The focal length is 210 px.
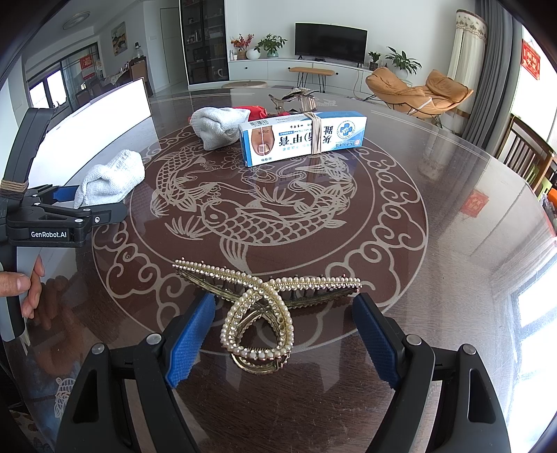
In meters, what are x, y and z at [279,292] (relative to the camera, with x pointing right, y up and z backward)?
(-0.001, -0.027, -0.108)

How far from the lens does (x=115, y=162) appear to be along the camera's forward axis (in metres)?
0.149

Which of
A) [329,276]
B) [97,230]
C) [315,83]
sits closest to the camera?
[329,276]

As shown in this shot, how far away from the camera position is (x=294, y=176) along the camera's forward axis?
194 millimetres

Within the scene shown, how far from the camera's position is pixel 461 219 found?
0.546 ft

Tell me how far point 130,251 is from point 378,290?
0.186m

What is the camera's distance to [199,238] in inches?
5.88

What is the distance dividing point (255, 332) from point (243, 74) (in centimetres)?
313.1

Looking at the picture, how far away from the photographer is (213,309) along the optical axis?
4.35 inches

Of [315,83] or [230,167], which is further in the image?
[315,83]

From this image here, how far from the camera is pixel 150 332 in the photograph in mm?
105

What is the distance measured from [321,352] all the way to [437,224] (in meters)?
0.154

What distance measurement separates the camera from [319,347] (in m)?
0.105

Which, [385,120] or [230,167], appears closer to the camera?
[230,167]

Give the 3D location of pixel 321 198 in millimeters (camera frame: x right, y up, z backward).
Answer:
(33, 34, -175)

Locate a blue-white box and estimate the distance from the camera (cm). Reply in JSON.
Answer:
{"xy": [303, 139], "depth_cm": 19.9}

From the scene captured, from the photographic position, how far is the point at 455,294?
118mm

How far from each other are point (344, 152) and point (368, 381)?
0.224m
